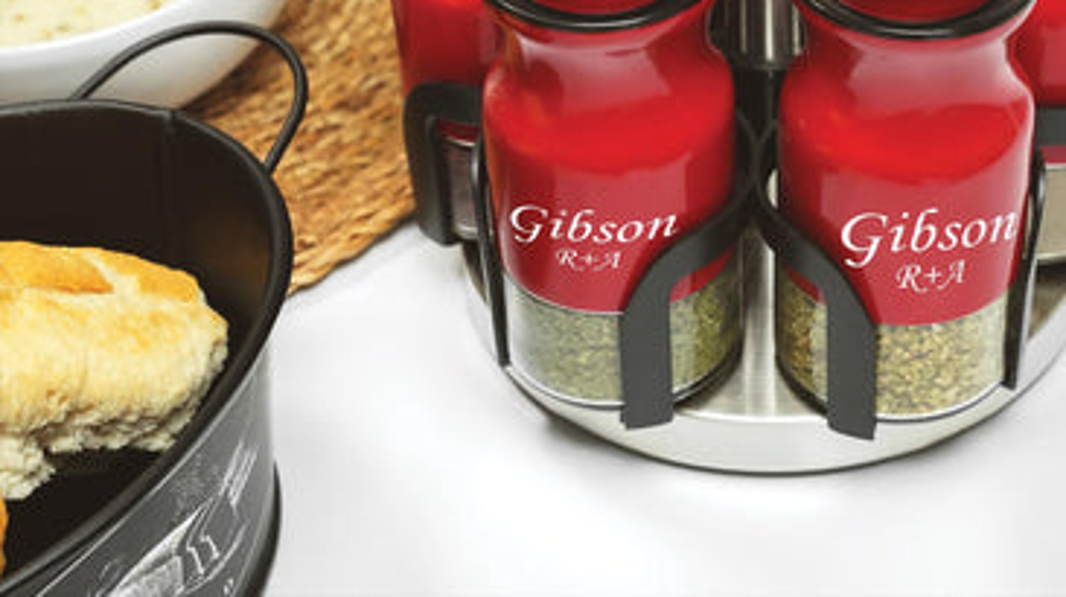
How far back from the lens is the point at [607, 24] (m)? Round it.
0.54 m
Measure how far the rotating carousel base at pixel [790, 420] and the red spice jar at pixel [604, 117] are from each other. Report lengths in m. Round it.
0.08 m
Would the spice jar rack at pixel [749, 211] be more than 1 m from the camera in this shot? Answer yes or no.
No
How far from the camera would you say the red glass bottle at pixel [907, 123] is (m)? Round it.
0.55 m
